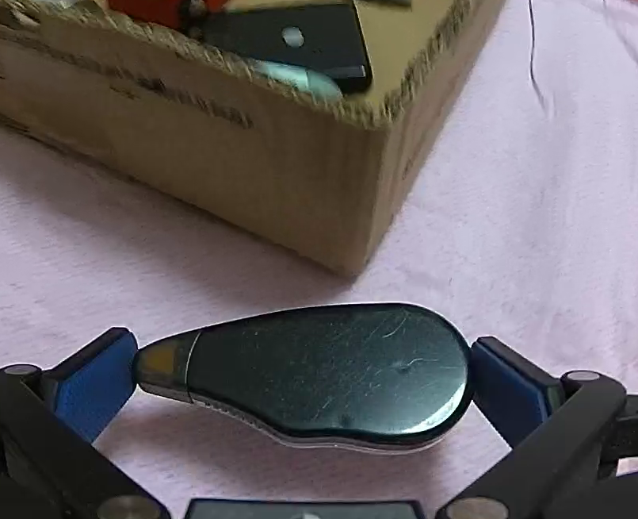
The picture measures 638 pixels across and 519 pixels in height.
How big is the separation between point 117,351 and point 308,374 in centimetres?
4.3

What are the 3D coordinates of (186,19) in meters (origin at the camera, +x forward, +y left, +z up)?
(0.231, 0.056, 0.101)

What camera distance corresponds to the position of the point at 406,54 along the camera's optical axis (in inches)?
9.44

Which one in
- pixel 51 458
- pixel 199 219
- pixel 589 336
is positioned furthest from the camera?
pixel 199 219

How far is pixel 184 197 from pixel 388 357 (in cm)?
10.8

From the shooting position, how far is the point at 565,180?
0.227m

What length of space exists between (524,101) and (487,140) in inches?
1.32

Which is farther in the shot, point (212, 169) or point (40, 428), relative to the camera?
point (212, 169)

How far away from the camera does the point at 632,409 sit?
0.089 meters

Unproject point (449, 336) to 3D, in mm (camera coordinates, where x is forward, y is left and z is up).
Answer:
(133, -30, -18)

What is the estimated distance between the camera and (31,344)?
185 millimetres

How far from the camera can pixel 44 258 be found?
0.661 ft

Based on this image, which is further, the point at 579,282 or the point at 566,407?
the point at 579,282

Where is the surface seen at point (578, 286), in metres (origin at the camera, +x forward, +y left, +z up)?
(0.202, -0.095, -0.011)

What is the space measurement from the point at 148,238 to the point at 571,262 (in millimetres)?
157

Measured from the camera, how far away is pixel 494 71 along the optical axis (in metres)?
0.260

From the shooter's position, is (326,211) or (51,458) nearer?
(51,458)

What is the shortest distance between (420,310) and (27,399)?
89 mm

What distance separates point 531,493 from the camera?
0.208ft

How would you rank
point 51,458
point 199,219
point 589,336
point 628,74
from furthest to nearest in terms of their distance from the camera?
point 628,74, point 199,219, point 589,336, point 51,458

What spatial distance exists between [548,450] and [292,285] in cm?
13.5

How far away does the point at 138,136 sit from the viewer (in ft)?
0.610

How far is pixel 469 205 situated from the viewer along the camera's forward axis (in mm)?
220
